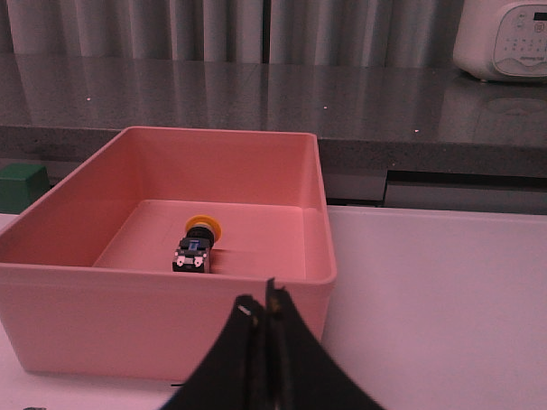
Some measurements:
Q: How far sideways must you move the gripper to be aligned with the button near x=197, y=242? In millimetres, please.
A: left by 61 millimeters
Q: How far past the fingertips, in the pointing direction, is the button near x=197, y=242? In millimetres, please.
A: approx. 288 millimeters
